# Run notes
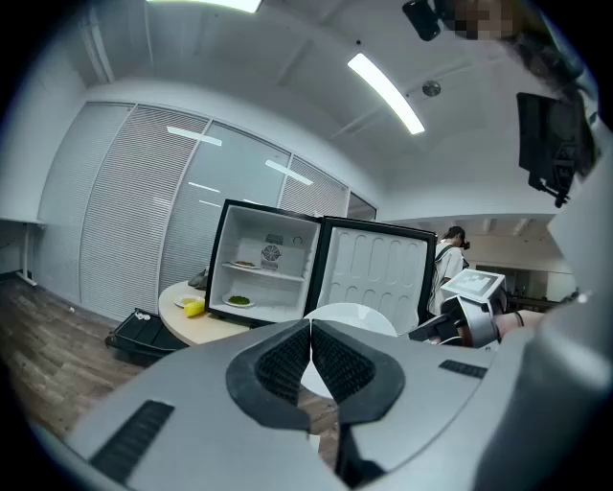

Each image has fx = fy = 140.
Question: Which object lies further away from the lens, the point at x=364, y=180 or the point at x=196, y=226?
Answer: The point at x=364, y=180

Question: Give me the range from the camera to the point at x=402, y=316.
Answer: 1.3 feet

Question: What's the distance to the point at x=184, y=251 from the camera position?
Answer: 3.9 feet

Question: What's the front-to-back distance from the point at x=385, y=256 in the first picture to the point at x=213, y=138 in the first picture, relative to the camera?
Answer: 2.6 feet

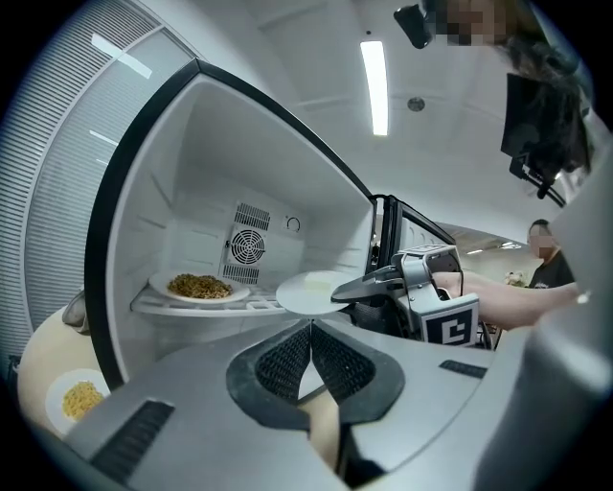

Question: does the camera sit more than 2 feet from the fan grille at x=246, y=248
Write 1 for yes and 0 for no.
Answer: 0

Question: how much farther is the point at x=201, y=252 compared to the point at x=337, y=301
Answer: 0.3 feet

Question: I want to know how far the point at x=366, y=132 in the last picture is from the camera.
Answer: 7.1 feet

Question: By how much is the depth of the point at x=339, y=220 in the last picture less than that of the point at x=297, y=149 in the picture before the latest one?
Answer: 4.8 feet

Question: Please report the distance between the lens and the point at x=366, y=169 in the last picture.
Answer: 8.9 feet

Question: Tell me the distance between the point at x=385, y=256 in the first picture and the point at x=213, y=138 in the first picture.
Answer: 6.6 feet

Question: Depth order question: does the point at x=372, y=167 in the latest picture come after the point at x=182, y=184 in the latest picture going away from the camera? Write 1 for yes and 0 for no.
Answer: 1

